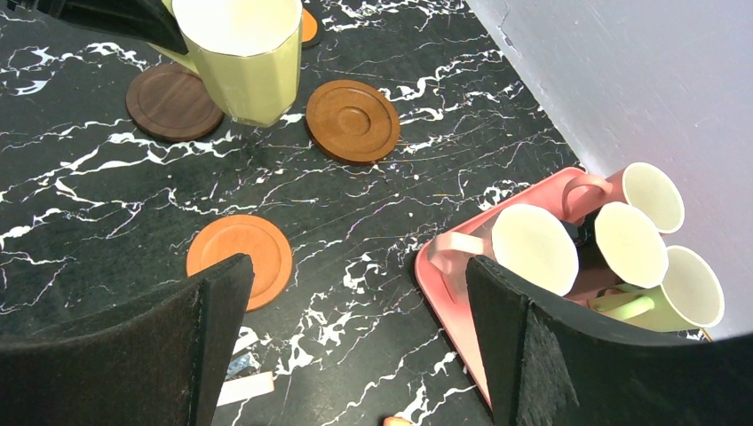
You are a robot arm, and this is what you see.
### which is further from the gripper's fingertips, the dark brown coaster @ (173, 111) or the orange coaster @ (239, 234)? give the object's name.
the dark brown coaster

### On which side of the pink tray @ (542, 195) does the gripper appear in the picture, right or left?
left

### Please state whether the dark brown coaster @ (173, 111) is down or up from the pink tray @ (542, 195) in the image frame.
up

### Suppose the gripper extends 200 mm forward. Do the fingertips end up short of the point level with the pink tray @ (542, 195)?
yes

